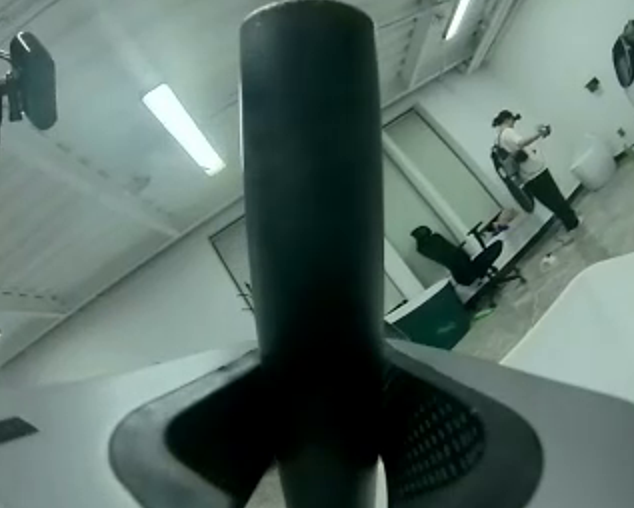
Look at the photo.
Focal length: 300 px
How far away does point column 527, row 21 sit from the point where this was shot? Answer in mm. 2430 mm.
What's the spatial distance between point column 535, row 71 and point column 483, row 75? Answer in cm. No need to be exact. Around 80 cm, point to point.
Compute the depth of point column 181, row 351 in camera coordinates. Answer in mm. 3220 mm or so.
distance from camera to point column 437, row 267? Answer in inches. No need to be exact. Estimated at 129 in.
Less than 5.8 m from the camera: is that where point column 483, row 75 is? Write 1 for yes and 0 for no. 1
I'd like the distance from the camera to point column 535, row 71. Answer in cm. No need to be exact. Estimated at 284 cm.
